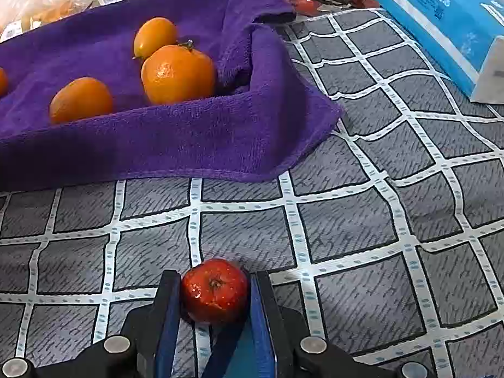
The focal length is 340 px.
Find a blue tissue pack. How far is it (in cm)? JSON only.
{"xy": [458, 32], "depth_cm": 15.6}
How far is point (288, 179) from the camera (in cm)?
15.7
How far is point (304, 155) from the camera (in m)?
0.16
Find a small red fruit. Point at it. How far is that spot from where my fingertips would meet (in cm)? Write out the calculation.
Where the fingertips would meet: pixel (217, 289), depth ≈ 12.9 cm
Small red fruit: pixel (214, 291), depth ≈ 10.9 cm
Ahead = object depth − fingertip depth = 10.9 − 12.9 = -2.0 cm
Right of the fingertips ≈ -0.1 cm
Down from the fingertips ≈ -0.5 cm
Distance = √(ahead² + right² + down²) = √((-2.0)² + (-0.1)² + (-0.5)²) = 2.1 cm
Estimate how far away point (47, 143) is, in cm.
16.3
